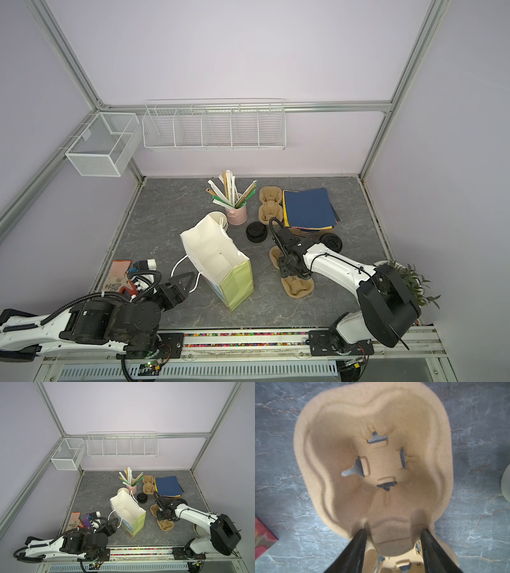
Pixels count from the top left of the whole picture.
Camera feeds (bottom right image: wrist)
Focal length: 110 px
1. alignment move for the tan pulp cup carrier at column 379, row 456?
Needs 0.5 inches left and 2.1 inches up to point at the tan pulp cup carrier at column 379, row 456.
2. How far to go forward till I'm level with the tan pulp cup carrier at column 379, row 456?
The tan pulp cup carrier at column 379, row 456: 1.8 inches.
